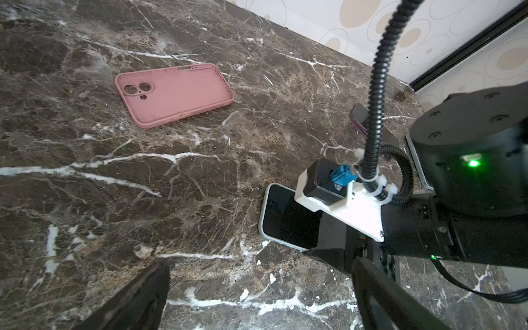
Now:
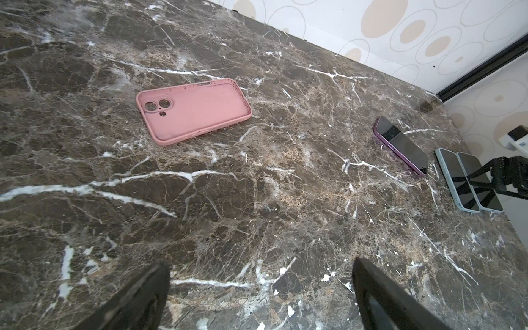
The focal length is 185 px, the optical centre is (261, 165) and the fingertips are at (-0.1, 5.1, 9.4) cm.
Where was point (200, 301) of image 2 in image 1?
[187, 272]
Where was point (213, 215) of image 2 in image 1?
[198, 194]
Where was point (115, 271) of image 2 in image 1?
[102, 247]
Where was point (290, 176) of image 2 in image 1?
[272, 159]
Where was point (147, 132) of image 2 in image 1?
[128, 115]
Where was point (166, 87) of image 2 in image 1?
[146, 70]
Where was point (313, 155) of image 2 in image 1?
[293, 139]
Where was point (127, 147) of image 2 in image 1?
[108, 130]
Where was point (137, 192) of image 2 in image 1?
[121, 174]
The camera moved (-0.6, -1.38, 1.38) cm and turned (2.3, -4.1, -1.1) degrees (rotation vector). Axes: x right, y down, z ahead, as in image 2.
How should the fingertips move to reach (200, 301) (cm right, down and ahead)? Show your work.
Same point in image 1: (187, 272)
Lens distortion: small
Without the rotation = (187, 272) rotated by (-2.3, 4.1, 1.1) degrees = (198, 278)
Disparity in y = 278 - 301 = -23 px
Pixels from centre = 278 - 165 = 113 px
Depth = (focal length · move down - pixels from centre · move ahead) / disparity = (185 · (-1.38) - 113 · 1.38) / (-23) = (-255.3 - 155.94) / (-23) = -411.24 / (-23) = 17.9 cm
Right of the camera ≈ -5.9 cm
Down from the camera ≈ 12.3 cm
From the fingertips = (right, down, depth) - fingertips = (-5.9, 12.3, 17.9) - (-0.1, 5.1, 9.4) = (-5.8, 7.2, 8.5) cm
Between the fingers? no
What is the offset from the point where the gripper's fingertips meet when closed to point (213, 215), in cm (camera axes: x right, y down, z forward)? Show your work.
Same point in image 1: (198, 194)
Lens distortion: small, but non-square pixels can throw off triangulation
Depth ≈ 22.3 cm
Right of the camera ≈ -5.8 cm
Down from the camera ≈ 5.7 cm
From the fingertips = (right, down, depth) - fingertips = (-5.8, 5.7, 22.3) - (-0.1, 5.1, 9.4) = (-5.7, 0.6, 12.9) cm
Between the fingers? no
